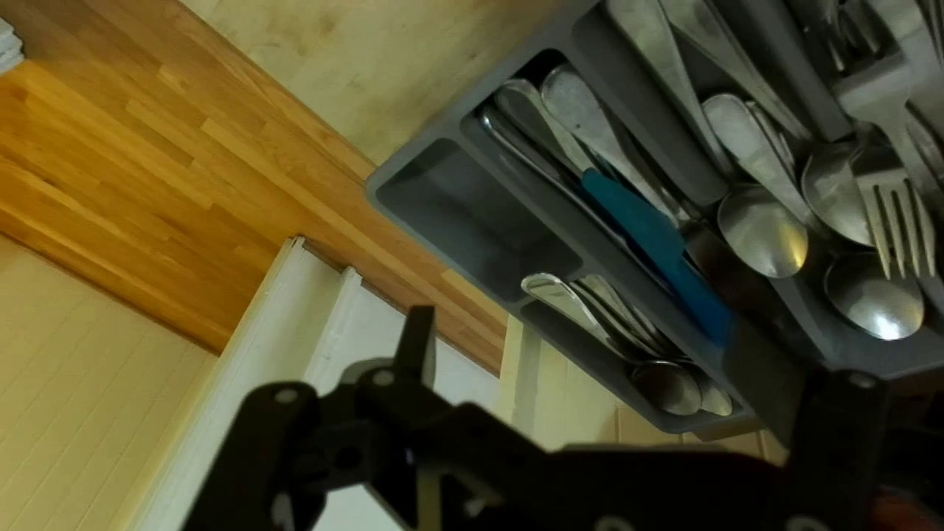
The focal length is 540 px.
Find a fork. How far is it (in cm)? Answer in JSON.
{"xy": [896, 214], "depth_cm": 26.5}
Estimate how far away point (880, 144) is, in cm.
24.5
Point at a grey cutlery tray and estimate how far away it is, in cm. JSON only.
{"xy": [472, 214], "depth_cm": 33.5}
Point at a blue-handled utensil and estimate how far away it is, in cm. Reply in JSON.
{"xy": [653, 236], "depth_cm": 29.8}
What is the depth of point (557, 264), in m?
0.32
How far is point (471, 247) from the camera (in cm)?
32.7
